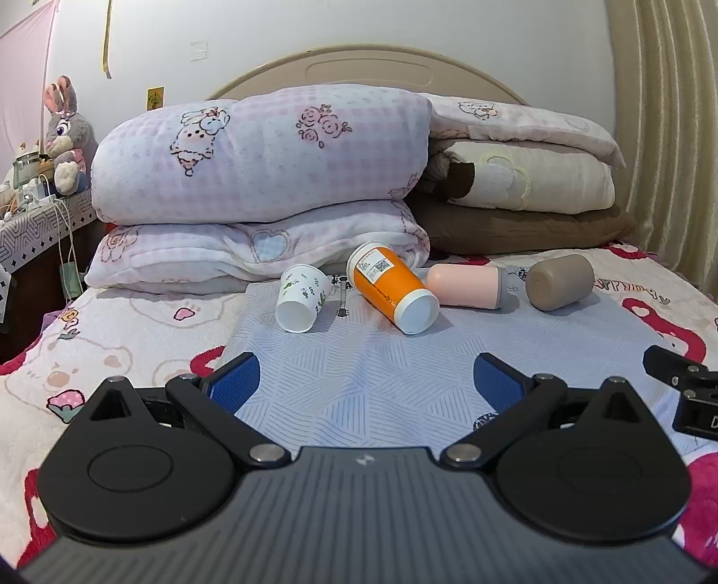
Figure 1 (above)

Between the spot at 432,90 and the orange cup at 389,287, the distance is 81.9 cm.
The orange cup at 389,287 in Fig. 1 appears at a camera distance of 41.8 cm.
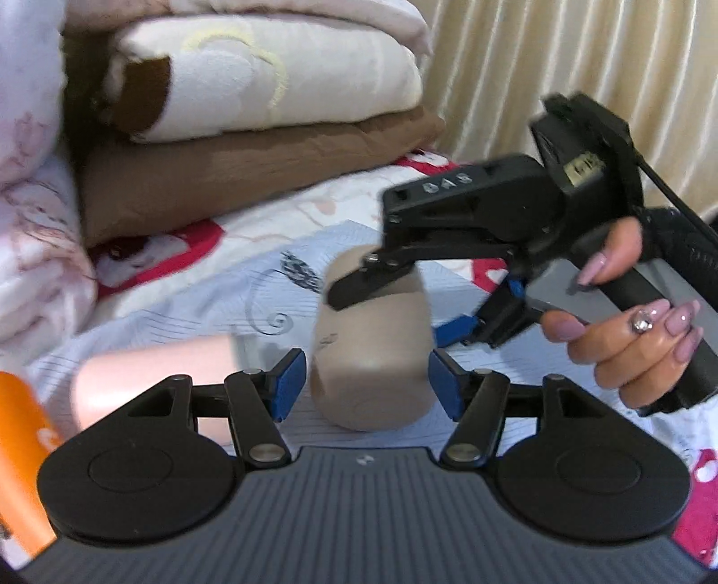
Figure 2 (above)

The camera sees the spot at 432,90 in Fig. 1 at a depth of 93.2 cm.
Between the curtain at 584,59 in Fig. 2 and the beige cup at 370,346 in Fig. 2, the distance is 91.1 cm.
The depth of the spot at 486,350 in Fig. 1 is 37.7 cm.
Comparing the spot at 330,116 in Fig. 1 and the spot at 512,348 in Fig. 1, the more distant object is the spot at 330,116 in Fig. 1.
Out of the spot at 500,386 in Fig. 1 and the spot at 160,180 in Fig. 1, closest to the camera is the spot at 500,386 in Fig. 1.
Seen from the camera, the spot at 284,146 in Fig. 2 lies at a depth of 40.1 cm.
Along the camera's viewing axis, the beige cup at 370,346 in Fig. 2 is 15.7 cm out.
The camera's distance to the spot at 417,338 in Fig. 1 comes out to 40.7 cm.
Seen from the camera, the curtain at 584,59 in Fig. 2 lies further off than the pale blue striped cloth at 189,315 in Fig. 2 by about 33.5 cm.
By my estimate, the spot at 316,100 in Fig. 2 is 38.6 cm from the camera.
